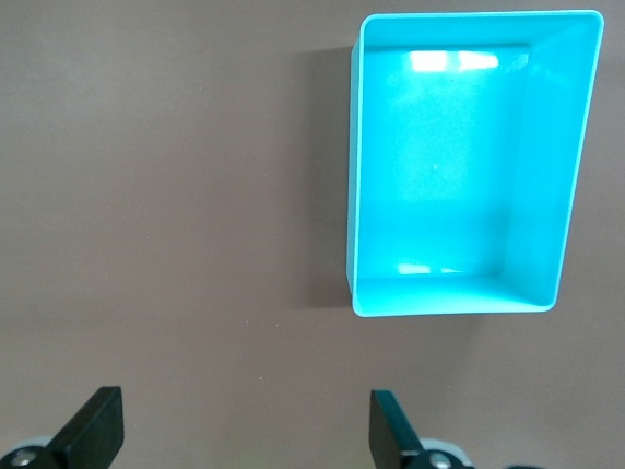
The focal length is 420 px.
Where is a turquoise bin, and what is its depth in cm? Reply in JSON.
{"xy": [470, 102], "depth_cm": 52.7}
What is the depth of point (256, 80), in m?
0.518
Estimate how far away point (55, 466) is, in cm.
10.8
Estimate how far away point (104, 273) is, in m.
0.583
